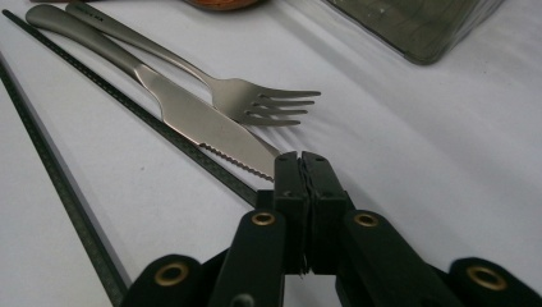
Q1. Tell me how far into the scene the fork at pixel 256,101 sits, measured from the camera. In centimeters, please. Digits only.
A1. 13.7

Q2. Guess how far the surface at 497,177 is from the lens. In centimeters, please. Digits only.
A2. 11.5

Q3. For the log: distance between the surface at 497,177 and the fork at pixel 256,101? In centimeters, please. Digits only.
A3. 11.0

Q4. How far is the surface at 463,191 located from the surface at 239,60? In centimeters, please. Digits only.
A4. 12.4

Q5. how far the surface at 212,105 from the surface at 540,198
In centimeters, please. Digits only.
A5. 14.7

